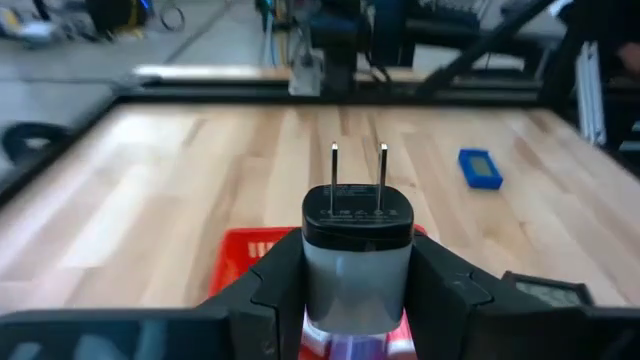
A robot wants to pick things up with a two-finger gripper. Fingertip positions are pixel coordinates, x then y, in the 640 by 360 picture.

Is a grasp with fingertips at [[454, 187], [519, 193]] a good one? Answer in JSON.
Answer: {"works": false, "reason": "slips"}

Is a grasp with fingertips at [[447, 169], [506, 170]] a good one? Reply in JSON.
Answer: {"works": true}

